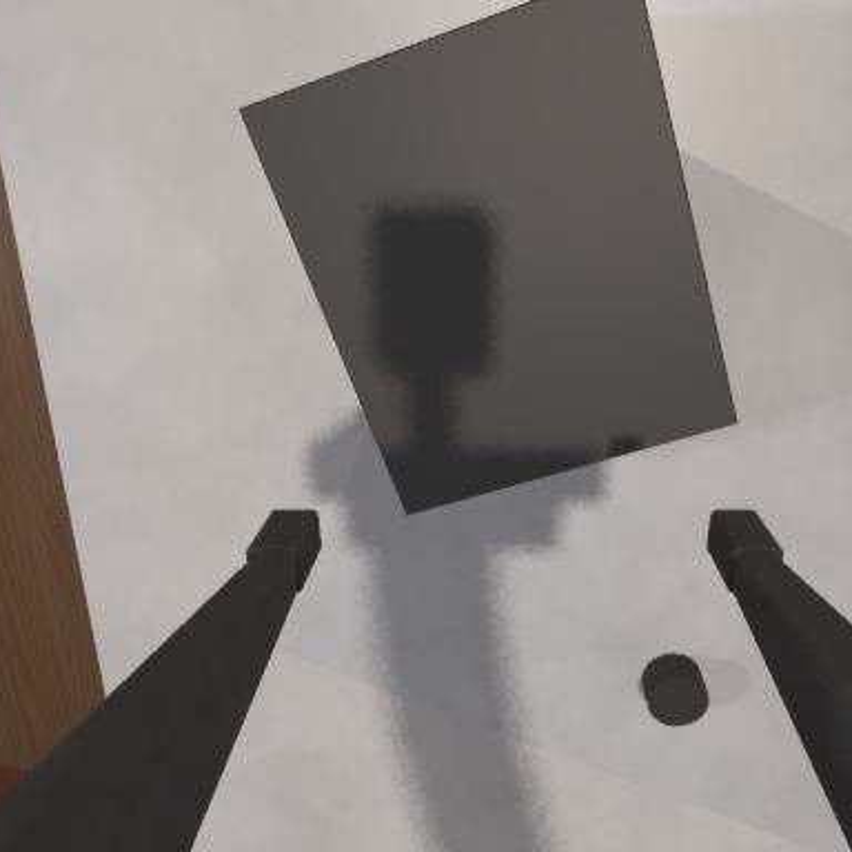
how much to move the arm left or right and up or down so it lines up with the cap at (675, 691)
(1) right 75 millimeters, up 162 millimeters
(2) left 75 millimeters, up 162 millimeters
(3) right 75 millimeters, down 162 millimeters
(4) left 75 millimeters, down 162 millimeters
=> 3
how much to move the arm left or right and up or down so it lines up with the box at (502, 247)
(1) left 2 millimeters, up 42 millimeters
(2) left 2 millimeters, down 42 millimeters
=> 1
how much to move the arm left or right and up or down so it lines up with point (600, 229)
(1) left 25 millimeters, up 47 millimeters
(2) left 25 millimeters, down 47 millimeters
(3) right 25 millimeters, down 47 millimeters
(4) right 25 millimeters, up 47 millimeters
=> 4
Which way is point (320, 362) from the gripper, left or right?
(1) right
(2) left
=> 2
What is the lateral distance, with direction, from the gripper tips to point (802, 487)?
(1) left 126 millimeters
(2) right 126 millimeters
=> 2
